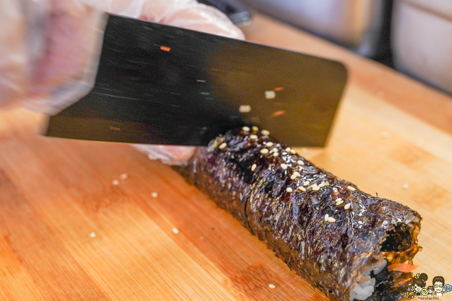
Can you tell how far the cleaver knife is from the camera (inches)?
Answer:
around 15.5 in
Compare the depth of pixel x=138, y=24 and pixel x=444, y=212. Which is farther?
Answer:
pixel x=444, y=212
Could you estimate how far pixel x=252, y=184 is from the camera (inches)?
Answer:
around 15.2 in
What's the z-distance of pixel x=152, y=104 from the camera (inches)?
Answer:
around 15.2 in
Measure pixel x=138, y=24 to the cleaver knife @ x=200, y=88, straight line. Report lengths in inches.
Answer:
around 2.3 in
